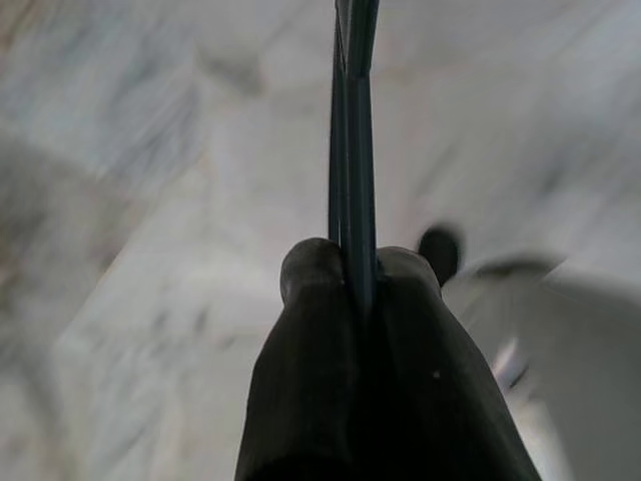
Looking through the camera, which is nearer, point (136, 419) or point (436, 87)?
point (436, 87)

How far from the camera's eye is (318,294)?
0.073 meters

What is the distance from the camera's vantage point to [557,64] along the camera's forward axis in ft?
1.925

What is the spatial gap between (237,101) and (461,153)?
0.353 m

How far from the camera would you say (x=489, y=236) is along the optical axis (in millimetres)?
618

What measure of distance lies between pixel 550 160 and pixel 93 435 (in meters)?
0.917

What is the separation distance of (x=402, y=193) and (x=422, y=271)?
556 millimetres

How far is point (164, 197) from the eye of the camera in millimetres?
662

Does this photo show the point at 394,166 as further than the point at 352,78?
Yes

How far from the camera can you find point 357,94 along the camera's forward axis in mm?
86

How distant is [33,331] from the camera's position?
2.482ft

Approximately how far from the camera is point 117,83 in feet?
2.143

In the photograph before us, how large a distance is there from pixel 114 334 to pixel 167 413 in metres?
0.168

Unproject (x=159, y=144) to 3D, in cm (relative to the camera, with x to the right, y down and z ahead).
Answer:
(-26.9, -16.0, 65.3)

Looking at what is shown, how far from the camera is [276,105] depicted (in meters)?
0.627

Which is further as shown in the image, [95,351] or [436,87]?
[95,351]

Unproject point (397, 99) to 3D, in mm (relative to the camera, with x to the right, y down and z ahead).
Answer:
(107, -217, 608)
